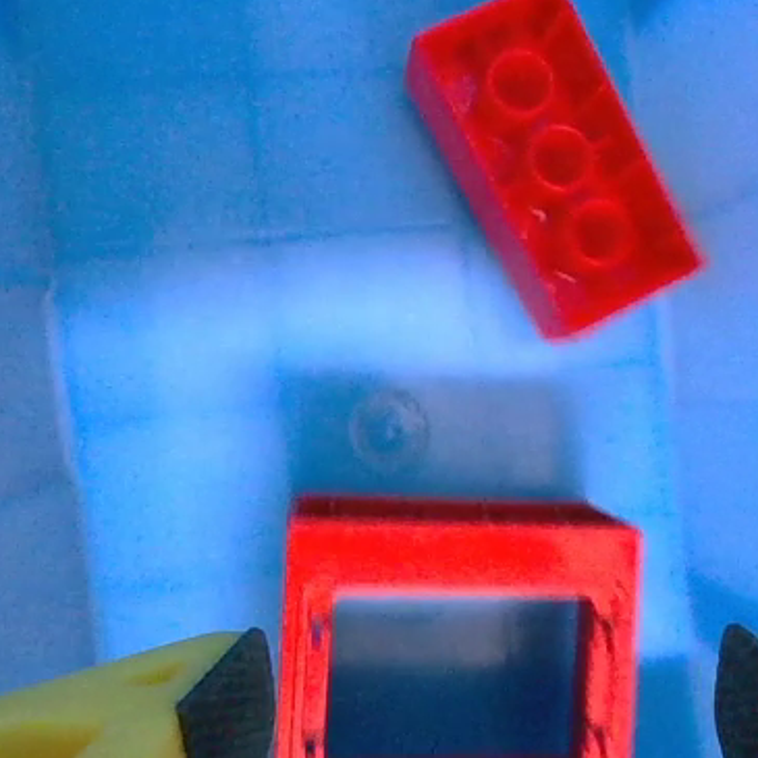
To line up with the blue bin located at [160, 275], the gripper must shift left.
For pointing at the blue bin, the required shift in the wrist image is up.
